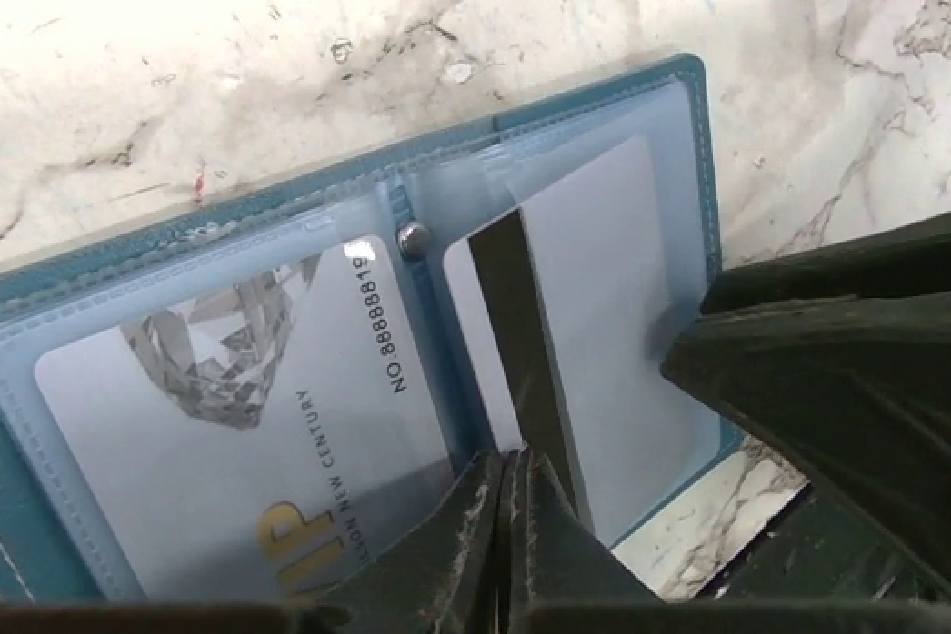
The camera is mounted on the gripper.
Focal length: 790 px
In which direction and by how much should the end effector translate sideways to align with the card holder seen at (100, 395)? left 2.2 inches
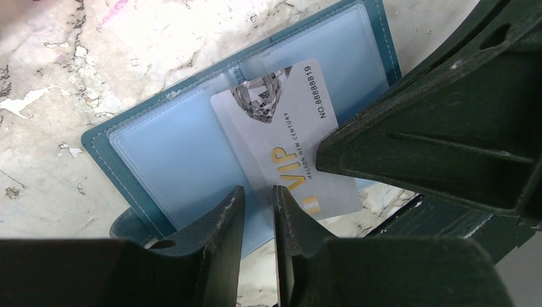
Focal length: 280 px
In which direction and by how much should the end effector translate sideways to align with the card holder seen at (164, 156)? left 1.8 inches
